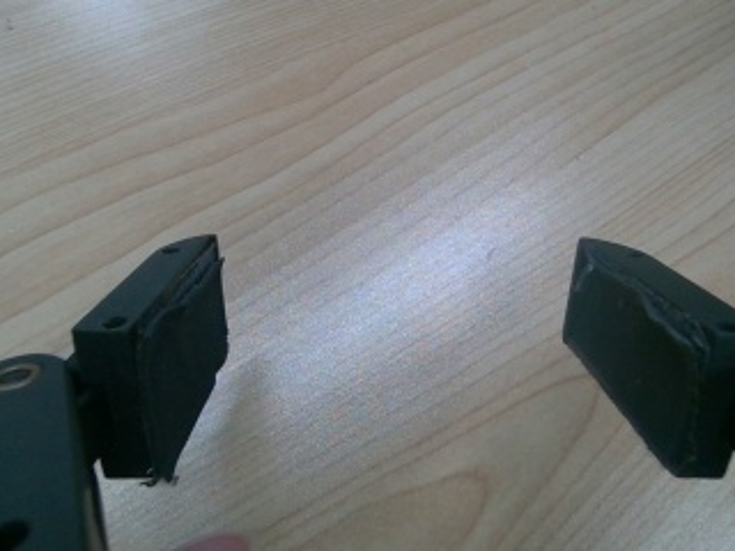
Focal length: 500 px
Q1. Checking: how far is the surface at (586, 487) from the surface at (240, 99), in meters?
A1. About 0.150 meters

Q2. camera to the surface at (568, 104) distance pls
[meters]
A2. About 0.172 meters

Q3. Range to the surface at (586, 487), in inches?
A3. About 4.5 inches

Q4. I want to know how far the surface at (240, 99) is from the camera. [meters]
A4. About 0.165 meters

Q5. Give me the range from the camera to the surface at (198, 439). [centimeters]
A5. About 11.4 centimeters

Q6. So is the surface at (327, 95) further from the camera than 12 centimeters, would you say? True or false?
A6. True

